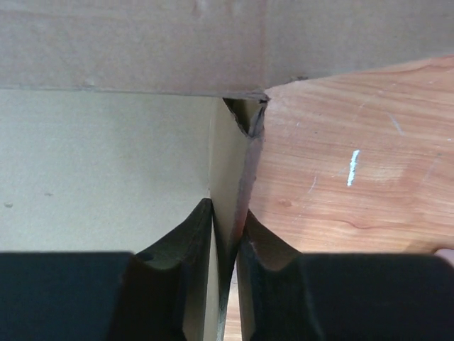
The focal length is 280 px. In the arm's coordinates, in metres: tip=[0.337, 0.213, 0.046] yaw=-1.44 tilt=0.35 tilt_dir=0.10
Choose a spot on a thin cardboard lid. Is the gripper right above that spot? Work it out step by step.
Thin cardboard lid: pixel (220, 47)
Where the gripper would land: (213, 205)
Gap right in the image ≈ 0.004 m
Gap up in the image ≈ 0.076 m
Image right, in the arm's axes = (cos(yaw), sin(yaw)) = (cos(-1.44), sin(-1.44)) = (0.130, -0.991)
Image up, in the arm's axes = (-sin(yaw), cos(yaw)) = (0.991, 0.130)
Move = gap right × image right + gap up × image up = 0.004 × (0.130, -0.991) + 0.076 × (0.991, 0.130) = (0.076, 0.006) m
Target = tip + move = (0.337, 0.213) + (0.076, 0.006) = (0.413, 0.219) m
Length of the move = √(0.076² + 0.006²) = 0.076 m
Lined up (within 0.02 m)? 0.076 ≥ 0.02, so no
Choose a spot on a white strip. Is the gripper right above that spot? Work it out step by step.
White strip: pixel (355, 154)
Where the gripper would land: (213, 205)
Gap right in the image ≈ 0.086 m
Gap up in the image ≈ 0.016 m
Image right, in the arm's axes = (cos(yaw), sin(yaw)) = (cos(-1.44), sin(-1.44)) = (0.130, -0.991)
Image up, in the arm's axes = (-sin(yaw), cos(yaw)) = (0.991, 0.130)
Move = gap right × image right + gap up × image up = 0.086 × (0.130, -0.991) + 0.016 × (0.991, 0.130) = (0.027, -0.083) m
Target = tip + move = (0.337, 0.213) + (0.027, -0.083) = (0.364, 0.130) m
Length of the move = √(0.027² + (-0.083)²) = 0.087 m
Lined up (within 0.02 m)? 0.087 ≥ 0.02, so no
